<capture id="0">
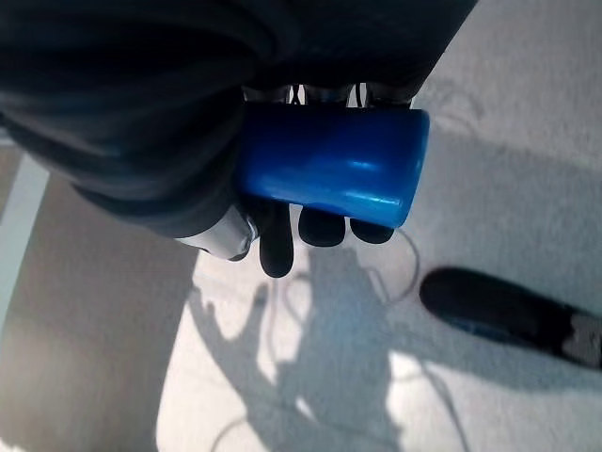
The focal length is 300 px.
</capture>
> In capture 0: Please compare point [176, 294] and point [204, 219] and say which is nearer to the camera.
point [204, 219]
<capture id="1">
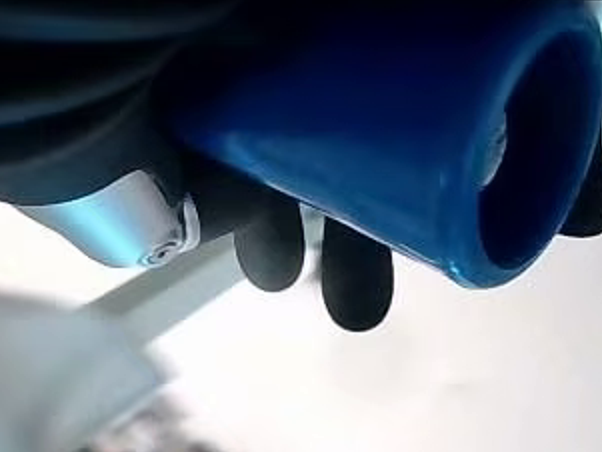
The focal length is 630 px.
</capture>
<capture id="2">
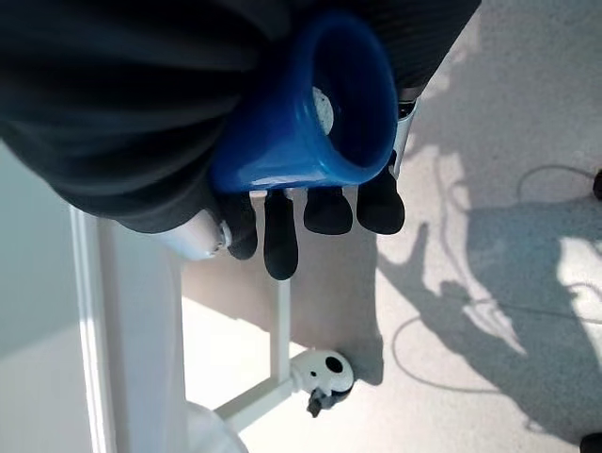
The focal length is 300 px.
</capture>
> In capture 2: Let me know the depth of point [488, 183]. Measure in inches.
19.2
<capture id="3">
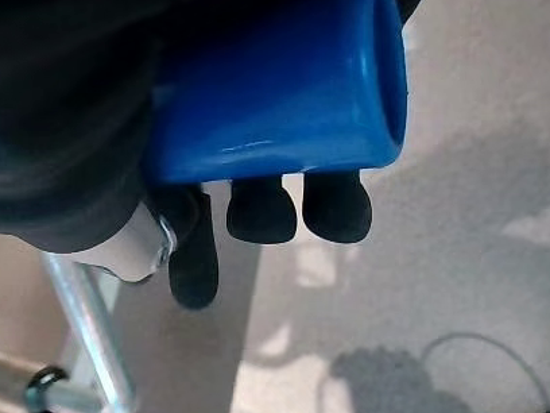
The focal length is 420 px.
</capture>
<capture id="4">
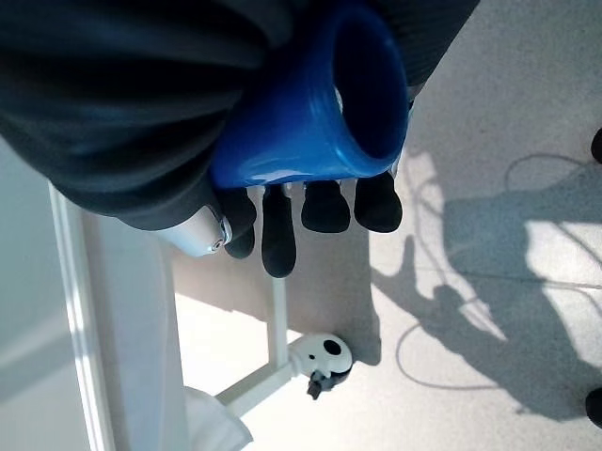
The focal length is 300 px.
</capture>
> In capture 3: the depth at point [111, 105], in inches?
2.4
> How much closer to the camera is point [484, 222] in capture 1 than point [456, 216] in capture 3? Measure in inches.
18.2
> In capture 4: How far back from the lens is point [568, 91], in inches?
15.9
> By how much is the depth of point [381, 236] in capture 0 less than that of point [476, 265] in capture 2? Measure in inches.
15.2
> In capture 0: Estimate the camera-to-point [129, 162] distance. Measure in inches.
2.0
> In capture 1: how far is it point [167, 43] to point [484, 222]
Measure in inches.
2.0
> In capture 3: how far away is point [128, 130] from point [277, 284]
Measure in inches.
20.8
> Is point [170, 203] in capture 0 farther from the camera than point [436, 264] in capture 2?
No
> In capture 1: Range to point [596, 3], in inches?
4.0
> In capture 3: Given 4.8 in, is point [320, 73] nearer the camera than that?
Yes
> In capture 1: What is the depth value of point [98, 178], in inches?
3.3
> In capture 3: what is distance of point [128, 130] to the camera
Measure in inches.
2.8
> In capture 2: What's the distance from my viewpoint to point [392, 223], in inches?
5.0
